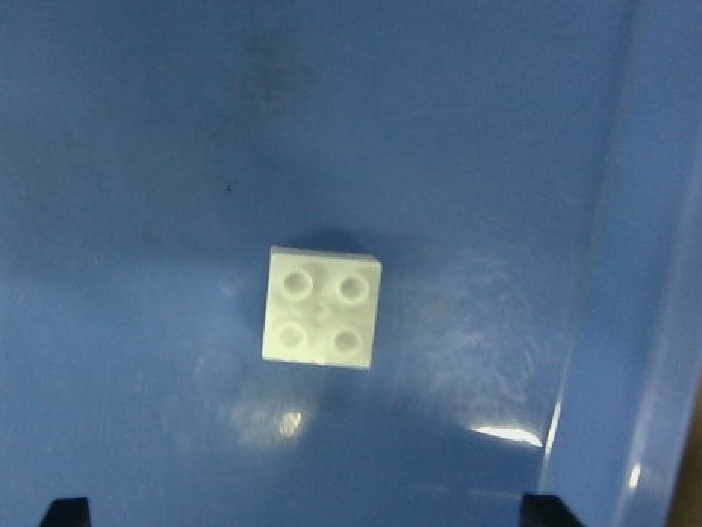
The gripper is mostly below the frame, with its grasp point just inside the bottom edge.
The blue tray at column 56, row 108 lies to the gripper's left.
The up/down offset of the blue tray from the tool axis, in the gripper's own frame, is 4in up.
